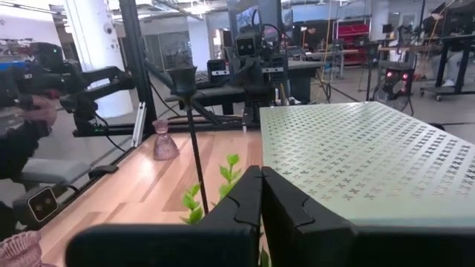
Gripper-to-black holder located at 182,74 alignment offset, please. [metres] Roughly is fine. left 0.07, up 0.03
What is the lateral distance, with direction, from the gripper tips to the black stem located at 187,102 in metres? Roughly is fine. left 0.06
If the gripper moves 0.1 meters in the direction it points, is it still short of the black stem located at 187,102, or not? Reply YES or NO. YES.
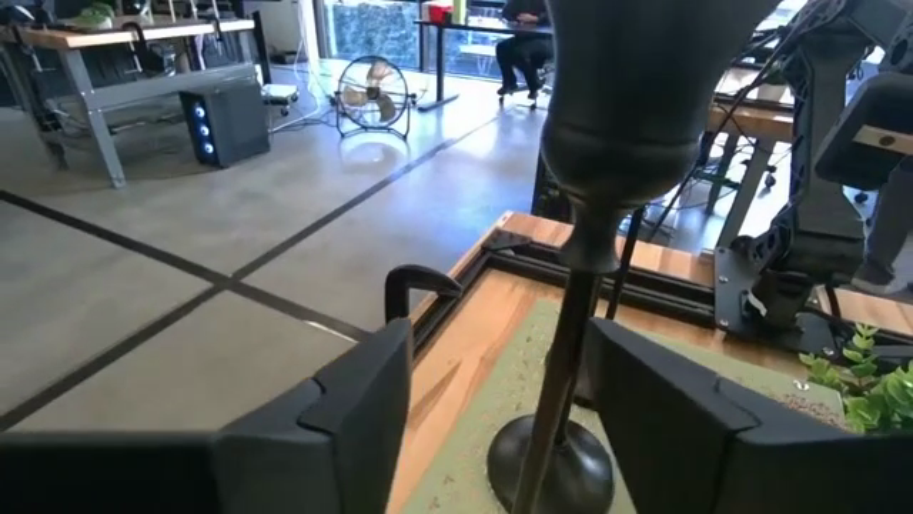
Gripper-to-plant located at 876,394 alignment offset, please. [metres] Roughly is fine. right 0.27, down 0.13
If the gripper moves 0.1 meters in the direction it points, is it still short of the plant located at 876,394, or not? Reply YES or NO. YES.
